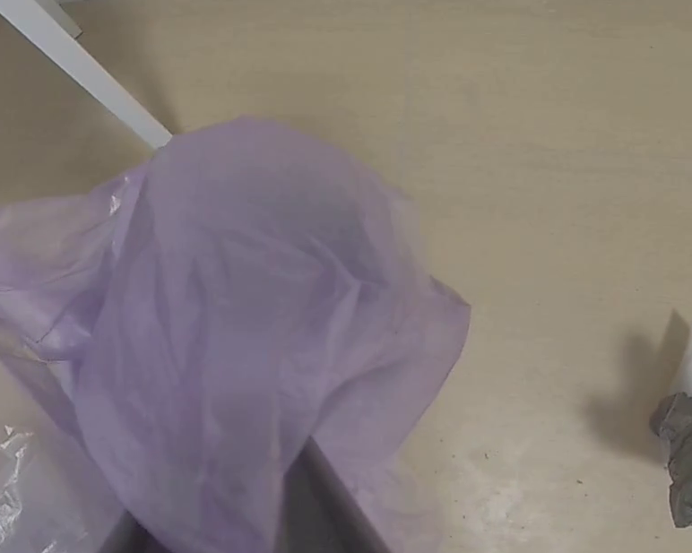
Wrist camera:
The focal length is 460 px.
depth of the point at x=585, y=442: 44.4 cm.
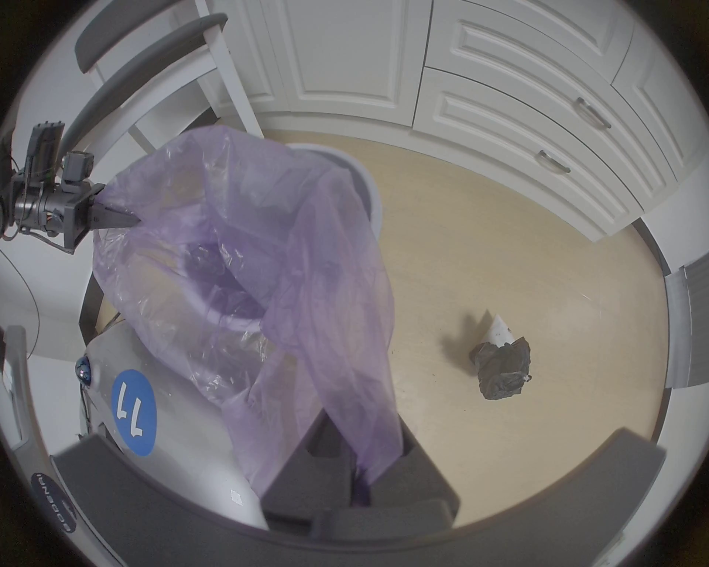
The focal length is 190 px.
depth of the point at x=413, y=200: 45.6 cm.
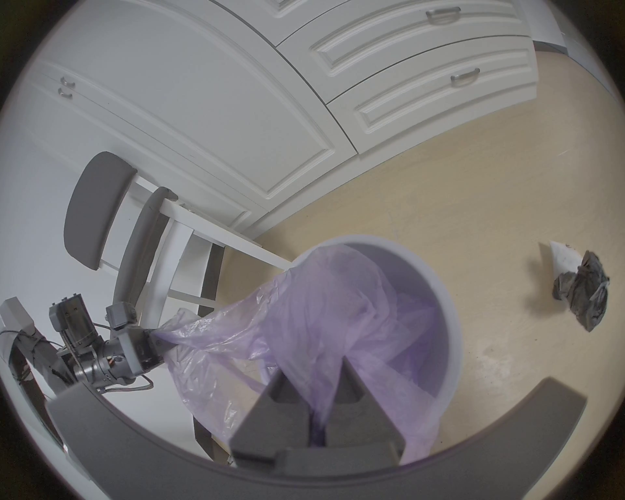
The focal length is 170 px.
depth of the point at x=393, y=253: 13.6 cm.
